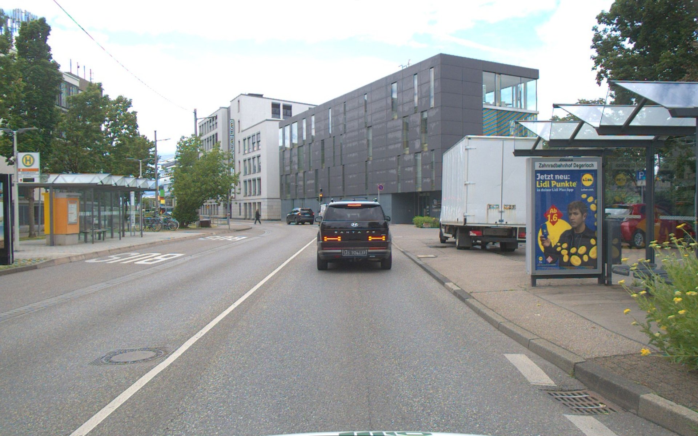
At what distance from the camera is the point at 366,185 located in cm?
5923

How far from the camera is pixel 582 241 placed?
1058 centimetres

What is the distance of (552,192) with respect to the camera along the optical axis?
412 inches

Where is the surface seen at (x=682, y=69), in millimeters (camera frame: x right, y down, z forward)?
(11525, -4852, 20620)

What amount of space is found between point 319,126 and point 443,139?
26.4 metres

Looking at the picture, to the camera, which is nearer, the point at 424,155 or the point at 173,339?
the point at 173,339

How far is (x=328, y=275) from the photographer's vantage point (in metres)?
13.6

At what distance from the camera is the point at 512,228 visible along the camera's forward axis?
1871 cm

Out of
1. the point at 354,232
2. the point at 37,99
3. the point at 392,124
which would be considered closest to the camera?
the point at 354,232

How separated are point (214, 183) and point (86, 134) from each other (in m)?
9.55

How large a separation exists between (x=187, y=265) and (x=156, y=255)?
13.7ft

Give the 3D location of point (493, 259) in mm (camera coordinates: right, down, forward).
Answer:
(3624, 1133, 15318)

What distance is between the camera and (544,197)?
34.4 feet

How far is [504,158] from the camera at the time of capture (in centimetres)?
1780

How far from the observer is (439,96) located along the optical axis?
155 feet

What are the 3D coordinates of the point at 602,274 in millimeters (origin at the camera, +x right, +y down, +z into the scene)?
(4252, 982, 10060)

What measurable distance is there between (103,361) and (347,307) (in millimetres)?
3958

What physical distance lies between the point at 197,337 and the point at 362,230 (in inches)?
274

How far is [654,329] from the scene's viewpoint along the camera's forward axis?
18.6ft

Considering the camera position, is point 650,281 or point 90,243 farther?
point 90,243

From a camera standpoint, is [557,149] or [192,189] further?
[192,189]

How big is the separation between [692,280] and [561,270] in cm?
523

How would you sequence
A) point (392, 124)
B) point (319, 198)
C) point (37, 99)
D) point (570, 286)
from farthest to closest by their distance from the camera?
point (319, 198) > point (392, 124) > point (37, 99) > point (570, 286)
